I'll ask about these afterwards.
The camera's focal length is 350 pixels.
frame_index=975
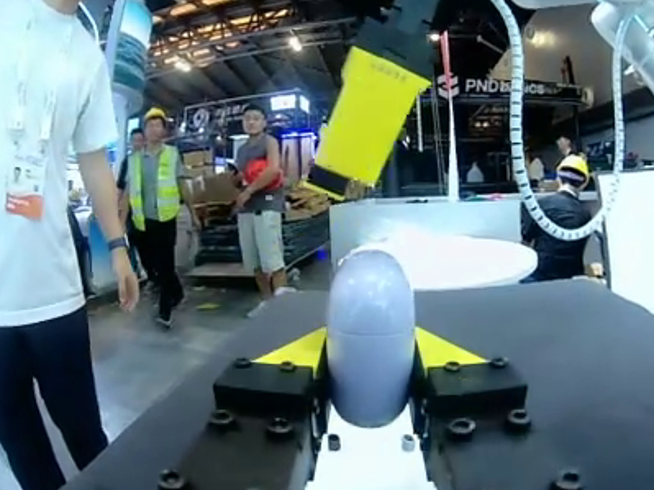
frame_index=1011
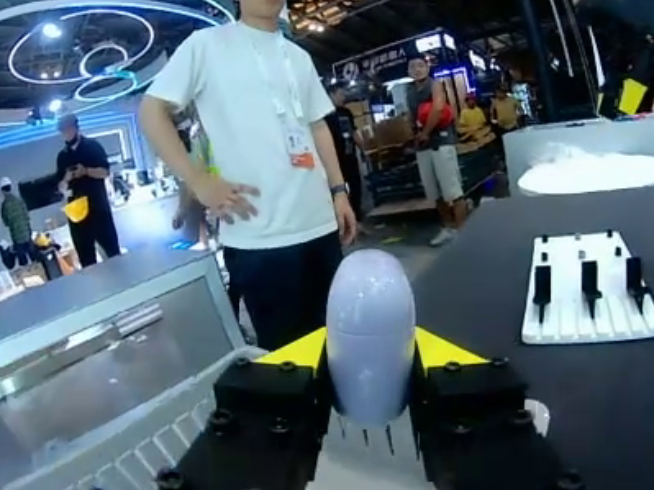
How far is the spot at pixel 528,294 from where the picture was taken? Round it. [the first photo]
Approximately 57 centimeters
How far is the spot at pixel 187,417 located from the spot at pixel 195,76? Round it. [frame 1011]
Approximately 62 centimeters
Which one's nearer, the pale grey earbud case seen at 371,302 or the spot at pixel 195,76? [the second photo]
The pale grey earbud case seen at 371,302
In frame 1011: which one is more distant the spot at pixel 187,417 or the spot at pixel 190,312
The spot at pixel 190,312
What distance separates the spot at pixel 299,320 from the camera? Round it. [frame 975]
Approximately 57 centimeters
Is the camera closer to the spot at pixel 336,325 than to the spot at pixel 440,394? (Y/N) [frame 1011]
N
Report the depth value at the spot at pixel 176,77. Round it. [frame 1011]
Approximately 58 centimeters
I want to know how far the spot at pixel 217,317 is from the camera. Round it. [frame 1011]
Approximately 99 centimeters
